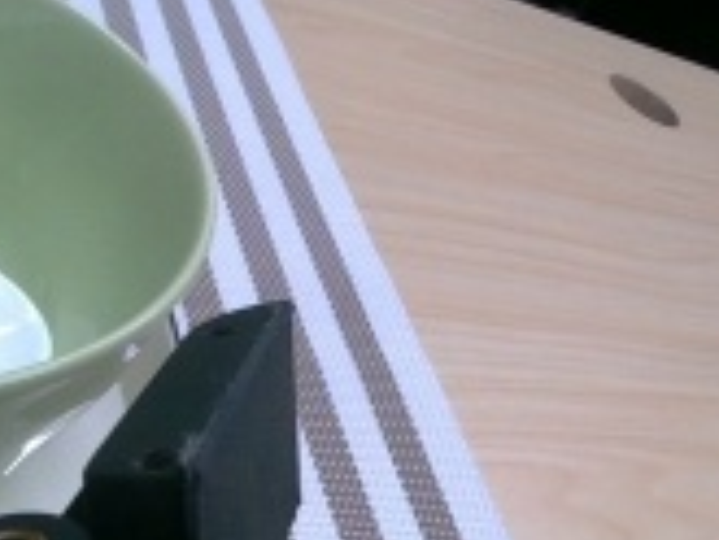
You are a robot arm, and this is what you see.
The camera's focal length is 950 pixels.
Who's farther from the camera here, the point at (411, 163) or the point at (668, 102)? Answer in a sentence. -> Of the pair the point at (411, 163) and the point at (668, 102), the one farther out is the point at (668, 102).
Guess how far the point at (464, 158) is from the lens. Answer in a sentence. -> Measured from the camera, the point at (464, 158) is 38.6 centimetres away.
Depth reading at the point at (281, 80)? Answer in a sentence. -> Seen from the camera, the point at (281, 80) lies at a depth of 36.7 centimetres.
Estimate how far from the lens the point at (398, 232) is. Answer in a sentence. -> Relative to the camera, the point at (398, 232) sits at a depth of 32.5 centimetres.
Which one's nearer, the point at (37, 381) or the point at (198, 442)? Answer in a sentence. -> In the comparison between the point at (37, 381) and the point at (198, 442), the closer to the camera is the point at (198, 442).
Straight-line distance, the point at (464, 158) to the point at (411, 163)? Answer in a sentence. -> In the real scene, the point at (464, 158) and the point at (411, 163) are separated by 3.1 centimetres, point to point.
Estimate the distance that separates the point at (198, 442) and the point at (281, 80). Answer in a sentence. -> The vector from the point at (198, 442) to the point at (281, 80) has a length of 30.7 centimetres.
